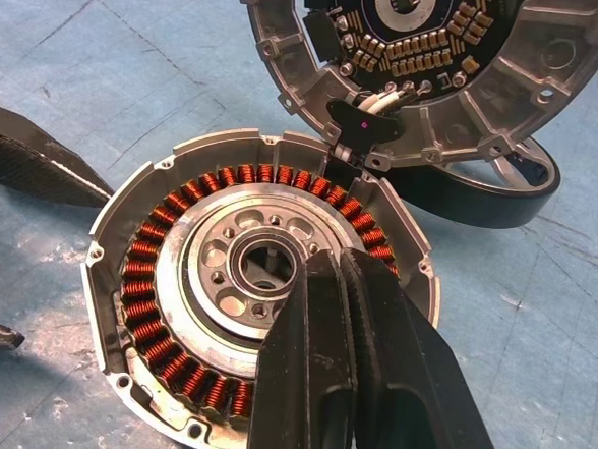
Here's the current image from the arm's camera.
### which is deeper the spoked rotor at [213, 269] or the spot at pixel [257, 391]
spoked rotor at [213, 269]

### Distance of the spot at pixel [363, 151] from the lens? Report lengths in meters. Round it.
0.13

### The spot at pixel [335, 3] is how far from the camera? Report lengths in meters. Round it.
0.11

### Not the pixel distance, the real one: how far is the spoked rotor at [213, 269] from the spot at pixel [482, 135]? Report lengths in meters. Round it.
0.08

